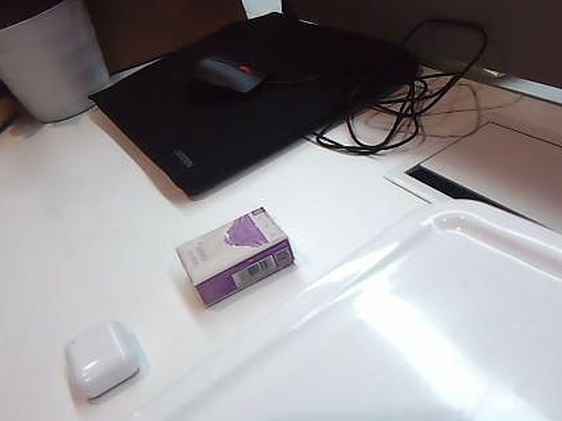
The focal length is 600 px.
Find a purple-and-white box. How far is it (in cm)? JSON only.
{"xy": [241, 253], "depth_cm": 42.7}
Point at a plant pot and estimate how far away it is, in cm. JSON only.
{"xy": [45, 55], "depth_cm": 77.1}
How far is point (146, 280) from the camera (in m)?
0.481
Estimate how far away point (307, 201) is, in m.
0.504
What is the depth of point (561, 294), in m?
0.349
